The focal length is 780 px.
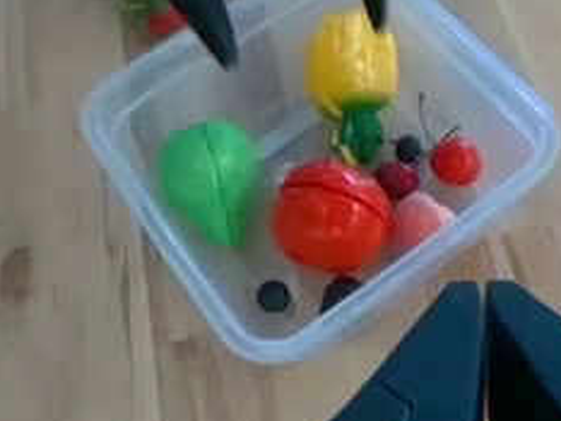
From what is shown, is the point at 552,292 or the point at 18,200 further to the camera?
the point at 18,200

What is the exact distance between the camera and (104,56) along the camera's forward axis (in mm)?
477

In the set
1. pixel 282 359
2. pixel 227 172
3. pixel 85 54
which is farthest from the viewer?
pixel 85 54

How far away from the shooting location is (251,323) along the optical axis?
38.7 centimetres

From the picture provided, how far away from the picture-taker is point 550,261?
1.211 feet

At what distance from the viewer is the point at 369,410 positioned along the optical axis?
0.070 m

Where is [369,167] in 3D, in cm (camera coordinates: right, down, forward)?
(4.7, -2.2, 40.8)

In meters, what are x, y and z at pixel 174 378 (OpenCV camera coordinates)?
(-0.047, 0.077, 0.380)

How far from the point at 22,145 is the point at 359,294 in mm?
218

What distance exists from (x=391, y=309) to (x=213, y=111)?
152mm

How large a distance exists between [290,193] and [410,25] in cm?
15.0

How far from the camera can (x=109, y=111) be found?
17.42 inches

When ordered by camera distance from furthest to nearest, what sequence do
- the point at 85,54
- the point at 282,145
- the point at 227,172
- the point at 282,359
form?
the point at 85,54, the point at 282,145, the point at 227,172, the point at 282,359

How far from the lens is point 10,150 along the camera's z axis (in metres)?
0.458

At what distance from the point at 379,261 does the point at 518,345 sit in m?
0.301

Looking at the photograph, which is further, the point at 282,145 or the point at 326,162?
the point at 282,145

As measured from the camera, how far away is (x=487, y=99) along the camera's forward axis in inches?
16.39

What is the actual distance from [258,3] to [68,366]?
219 mm

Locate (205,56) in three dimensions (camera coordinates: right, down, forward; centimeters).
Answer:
(-4.0, -8.7, 45.6)

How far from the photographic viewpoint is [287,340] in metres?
0.353

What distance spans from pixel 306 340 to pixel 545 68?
202mm

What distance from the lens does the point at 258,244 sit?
0.402 meters

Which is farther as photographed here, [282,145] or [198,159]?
[282,145]
